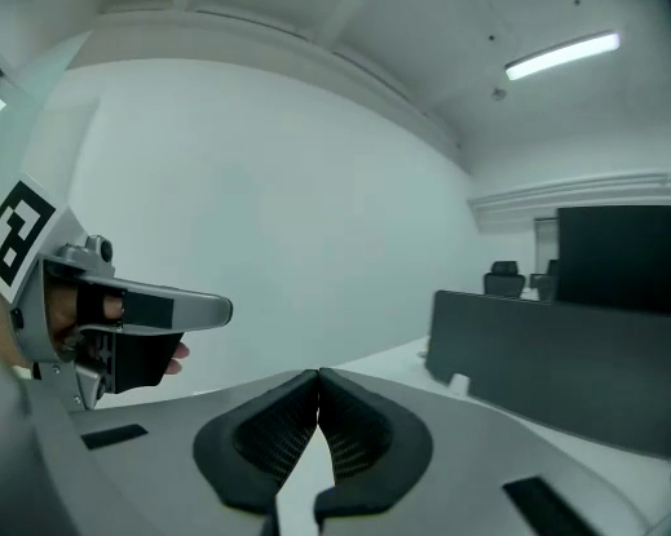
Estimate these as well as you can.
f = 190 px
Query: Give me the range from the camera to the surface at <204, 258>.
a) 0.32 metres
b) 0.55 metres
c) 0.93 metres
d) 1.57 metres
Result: c) 0.93 metres
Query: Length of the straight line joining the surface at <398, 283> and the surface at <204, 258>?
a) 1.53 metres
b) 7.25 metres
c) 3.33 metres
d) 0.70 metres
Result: a) 1.53 metres
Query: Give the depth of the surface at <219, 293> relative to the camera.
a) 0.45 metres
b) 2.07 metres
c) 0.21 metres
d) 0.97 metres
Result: d) 0.97 metres
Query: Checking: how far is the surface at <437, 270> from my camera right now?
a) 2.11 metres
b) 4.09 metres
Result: a) 2.11 metres
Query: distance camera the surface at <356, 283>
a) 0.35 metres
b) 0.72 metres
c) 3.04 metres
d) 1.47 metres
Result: d) 1.47 metres
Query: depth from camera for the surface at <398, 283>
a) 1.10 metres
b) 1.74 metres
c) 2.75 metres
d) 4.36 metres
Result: b) 1.74 metres
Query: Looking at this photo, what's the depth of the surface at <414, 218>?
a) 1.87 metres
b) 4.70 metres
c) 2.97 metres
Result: a) 1.87 metres
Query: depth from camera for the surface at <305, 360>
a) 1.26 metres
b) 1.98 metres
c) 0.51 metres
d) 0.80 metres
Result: a) 1.26 metres
